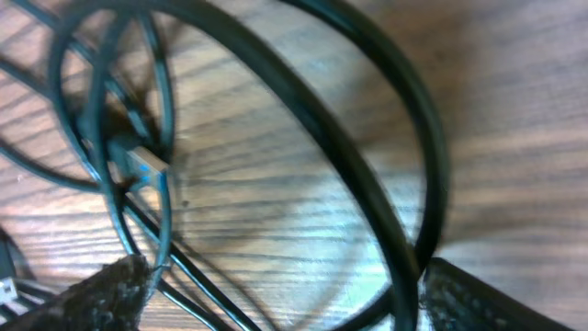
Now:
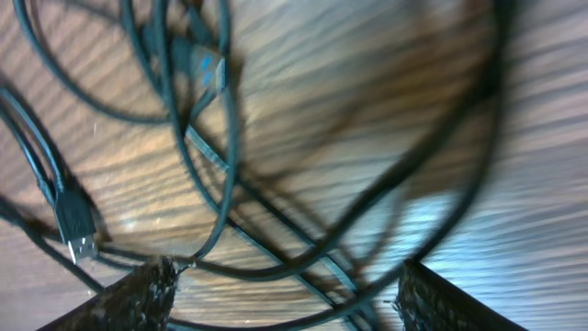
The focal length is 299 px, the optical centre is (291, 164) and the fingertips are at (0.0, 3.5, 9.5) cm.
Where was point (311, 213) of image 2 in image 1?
[244, 290]
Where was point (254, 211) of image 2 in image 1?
[187, 279]
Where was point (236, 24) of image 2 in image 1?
[181, 123]
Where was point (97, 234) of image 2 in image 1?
[19, 272]
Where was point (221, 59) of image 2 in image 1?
[161, 169]
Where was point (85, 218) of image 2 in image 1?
[4, 259]
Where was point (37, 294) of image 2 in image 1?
out of view
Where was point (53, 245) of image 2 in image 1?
out of view
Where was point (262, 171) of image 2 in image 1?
[197, 249]
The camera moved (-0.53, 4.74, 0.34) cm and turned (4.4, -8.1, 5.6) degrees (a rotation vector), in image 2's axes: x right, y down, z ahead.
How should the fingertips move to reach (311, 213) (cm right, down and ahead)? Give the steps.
Same point in image 1: (244, 290)
Lens distortion: small
With the camera's turn undone = (244, 290) rotated by (-4.4, 8.1, -5.6) degrees = (300, 319)
Parallax in y = 319 - 213 = 106 px
Pixels from centre = 319 - 164 = 155 px
Depth = (focal length * move down - pixels from centre * move ahead) / parallax = (299 * 4.74 - 155 * 0.34) / 106 = (1417.26 - 52.7) / 106 = 1364.56 / 106 = 12.9 cm
Right of the camera = (x - centre x) * depth / focal length = (311 - 291) * 12.9 / 299 = 0.9 cm
Down from the camera = (y - centre y) * depth / focal length = (213 - 164) * 12.9 / 299 = 2.1 cm
From the fingertips = (right, down, depth) - fingertips = (0.9, 2.1, 12.9) - (0.0, 3.5, 9.5) = (0.9, -1.4, 3.4) cm
Between the fingers? no
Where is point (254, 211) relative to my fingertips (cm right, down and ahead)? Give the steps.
Same point in image 1: (187, 279)
Lens distortion: small
With the camera's turn undone = (187, 279) rotated by (-4.4, 8.1, -5.6) degrees = (242, 309)
Parallax in y = 309 - 211 = 98 px
Pixels from centre = 309 - 164 = 145 px
Depth = (focal length * move down - pixels from centre * move ahead) / parallax = (299 * 4.74 - 145 * 0.34) / 98 = (1417.26 - 49.3) / 98 = 1367.96 / 98 = 14.0 cm
Right of the camera = (x - centre x) * depth / focal length = (254 - 291) * 14.0 / 299 = -1.7 cm
Down from the camera = (y - centre y) * depth / focal length = (211 - 164) * 14.0 / 299 = 2.2 cm
From the fingertips = (right, down, depth) - fingertips = (-1.7, 2.2, 14.0) - (0.0, 3.5, 9.5) = (-1.7, -1.3, 4.5) cm
Between the fingers? no
